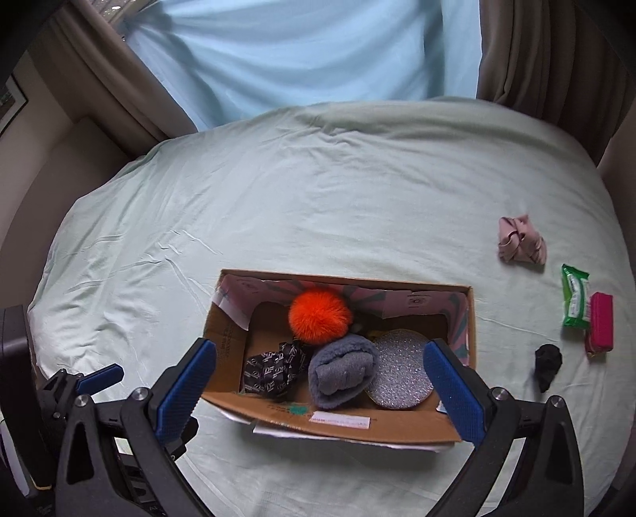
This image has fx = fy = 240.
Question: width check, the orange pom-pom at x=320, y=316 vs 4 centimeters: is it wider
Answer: Yes.

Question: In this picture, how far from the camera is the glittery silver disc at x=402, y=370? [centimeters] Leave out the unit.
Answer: 28.0

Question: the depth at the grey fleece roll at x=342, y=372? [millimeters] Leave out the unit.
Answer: 245

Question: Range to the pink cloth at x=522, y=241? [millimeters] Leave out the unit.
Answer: 279

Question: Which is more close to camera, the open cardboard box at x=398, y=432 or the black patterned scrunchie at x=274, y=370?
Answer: open cardboard box

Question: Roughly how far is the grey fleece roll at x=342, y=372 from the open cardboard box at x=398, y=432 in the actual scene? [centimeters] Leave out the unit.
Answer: 9.0

